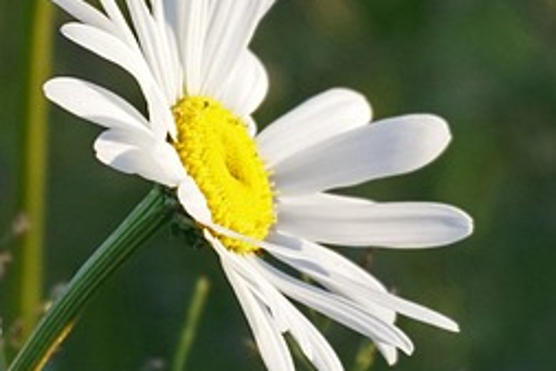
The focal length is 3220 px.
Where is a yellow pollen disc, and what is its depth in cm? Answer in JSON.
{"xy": [225, 170], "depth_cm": 28.7}
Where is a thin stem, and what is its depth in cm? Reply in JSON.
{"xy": [34, 295], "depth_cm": 37.8}
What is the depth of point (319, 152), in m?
0.305
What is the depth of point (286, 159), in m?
0.305
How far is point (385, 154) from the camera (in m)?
0.300
